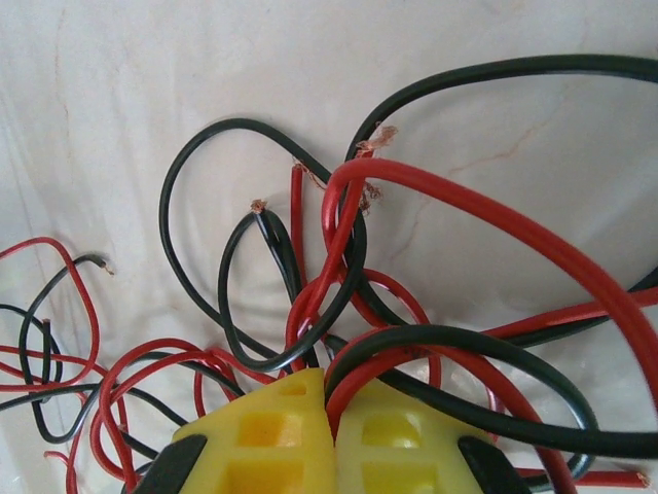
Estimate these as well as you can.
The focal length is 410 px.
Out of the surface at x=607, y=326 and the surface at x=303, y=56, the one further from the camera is the surface at x=303, y=56.
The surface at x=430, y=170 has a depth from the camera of 10 centimetres.
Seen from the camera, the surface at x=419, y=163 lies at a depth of 10 centimetres.
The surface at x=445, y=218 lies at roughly 10 centimetres from the camera.
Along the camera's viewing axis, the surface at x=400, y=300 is 11 centimetres out.
